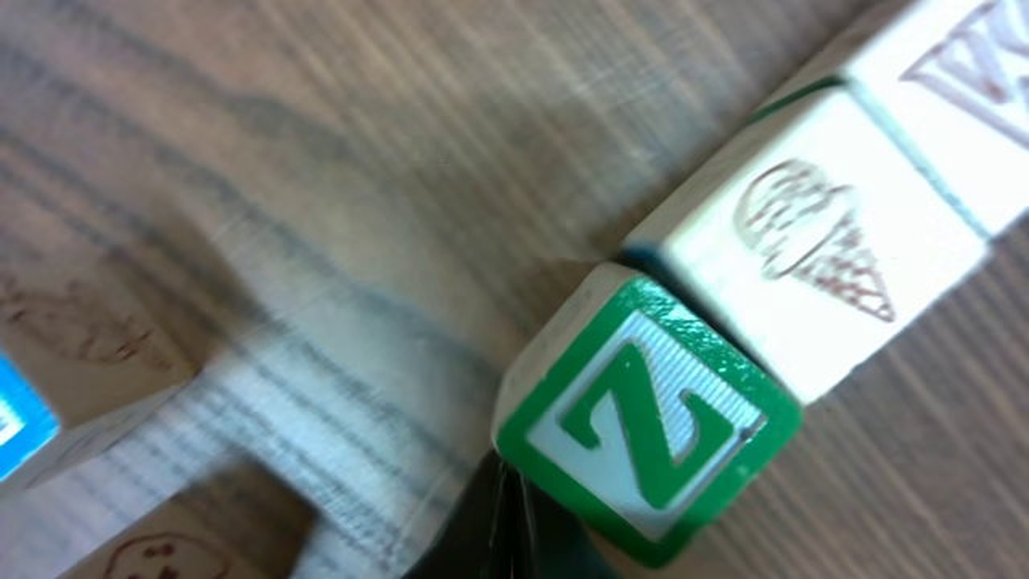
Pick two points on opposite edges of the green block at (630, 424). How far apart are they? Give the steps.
True span ~ 3.0 cm
Edge pixels: (563, 504), (711, 330)
Apparent span = sqrt((711 - 563)**2 + (504 - 330)**2) = 228 px
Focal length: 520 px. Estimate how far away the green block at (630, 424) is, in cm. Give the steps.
Distance = focal length * true span / apparent span = 520 * 3.0 / 228 = 6.8 cm
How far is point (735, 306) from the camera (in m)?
0.065
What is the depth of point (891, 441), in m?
0.096
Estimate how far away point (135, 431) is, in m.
0.104
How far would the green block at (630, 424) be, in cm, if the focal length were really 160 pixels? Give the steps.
Distance = focal length * true span / apparent span = 160 * 3.0 / 228 = 2.1 cm
